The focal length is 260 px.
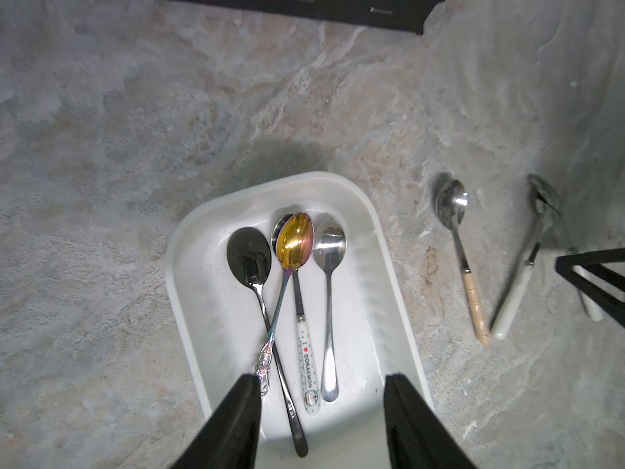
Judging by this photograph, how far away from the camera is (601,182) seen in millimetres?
315

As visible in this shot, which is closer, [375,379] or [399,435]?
[399,435]

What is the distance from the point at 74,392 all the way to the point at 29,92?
25.0 cm

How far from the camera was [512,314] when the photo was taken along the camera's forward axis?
0.283 meters

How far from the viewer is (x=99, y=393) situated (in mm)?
235

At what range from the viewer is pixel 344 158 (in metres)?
0.278

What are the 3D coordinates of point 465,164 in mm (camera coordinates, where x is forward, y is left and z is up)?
(298, -178, 75)

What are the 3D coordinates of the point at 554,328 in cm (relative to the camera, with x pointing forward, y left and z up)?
(29.2, -28.1, -10.3)

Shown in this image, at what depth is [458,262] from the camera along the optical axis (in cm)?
28.7

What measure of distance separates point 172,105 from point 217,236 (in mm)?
126

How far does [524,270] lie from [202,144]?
370 millimetres

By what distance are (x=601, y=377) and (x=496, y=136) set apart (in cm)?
29.7

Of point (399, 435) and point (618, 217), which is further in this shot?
point (618, 217)

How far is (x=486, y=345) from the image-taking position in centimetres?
28.0

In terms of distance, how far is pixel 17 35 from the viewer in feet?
0.808

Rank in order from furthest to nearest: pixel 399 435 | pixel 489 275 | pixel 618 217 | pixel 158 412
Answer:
pixel 618 217
pixel 489 275
pixel 158 412
pixel 399 435

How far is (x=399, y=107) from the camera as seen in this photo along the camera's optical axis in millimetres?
291
